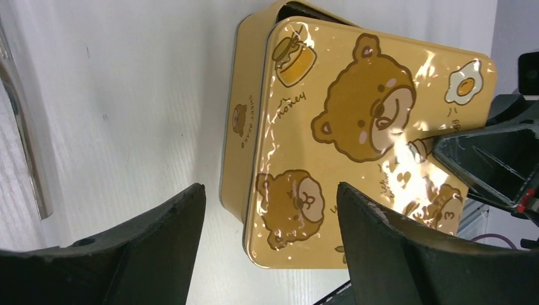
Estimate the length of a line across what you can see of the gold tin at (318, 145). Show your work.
True size ≈ 20.6 cm
Endpoints: (227, 121), (465, 185)
Size in the image = sqrt((465 - 227)^2 + (185 - 121)^2) = 246 px
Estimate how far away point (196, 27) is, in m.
0.211
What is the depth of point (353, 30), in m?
0.182
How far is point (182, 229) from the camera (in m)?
0.110
